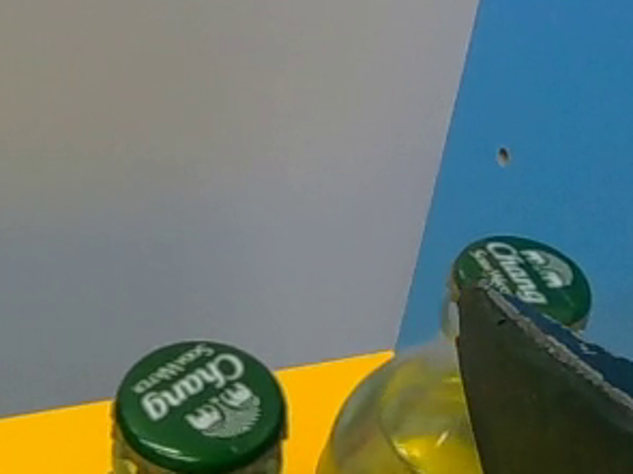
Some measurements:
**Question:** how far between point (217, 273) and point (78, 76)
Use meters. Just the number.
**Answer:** 0.138

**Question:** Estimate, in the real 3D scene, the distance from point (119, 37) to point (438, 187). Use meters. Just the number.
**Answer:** 0.149

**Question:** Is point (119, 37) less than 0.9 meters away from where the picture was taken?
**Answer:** Yes.

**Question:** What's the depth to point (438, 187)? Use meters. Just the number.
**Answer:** 0.339

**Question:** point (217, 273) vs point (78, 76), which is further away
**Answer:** point (217, 273)

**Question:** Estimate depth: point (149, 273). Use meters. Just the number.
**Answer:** 0.432

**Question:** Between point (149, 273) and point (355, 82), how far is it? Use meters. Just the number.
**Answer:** 0.143

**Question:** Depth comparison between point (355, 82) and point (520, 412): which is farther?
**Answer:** point (355, 82)

